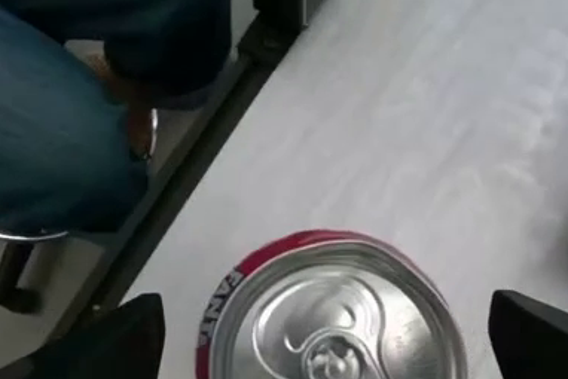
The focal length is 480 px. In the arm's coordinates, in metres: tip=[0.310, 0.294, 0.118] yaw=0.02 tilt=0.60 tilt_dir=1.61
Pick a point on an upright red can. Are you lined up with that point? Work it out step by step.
Upright red can: at (327, 364)
Spot straight below the gripper: (326, 325)
Offset right in the image ≈ 0.000 m
Offset up in the image ≈ -0.009 m
Image right, in the arm's axes = (cos(yaw), sin(yaw)) = (cos(0.02), sin(0.02)) = (1.000, 0.020)
Image up, in the arm's axes = (-sin(yaw), cos(yaw)) = (-0.020, 1.000)
Move = offset right × image right + offset up × image up = 0.000 × (1.000, 0.020) + (-0.009) × (-0.020, 1.000) = (0.000, -0.009) m
Goal = tip + move = (0.310, 0.294) + (0.000, -0.009) = (0.310, 0.285) m
Length of the move = √(0.000² + (-0.009)²) = 0.009 m
Lined up (within 0.02 m)? 0.009 < 0.02, so yes
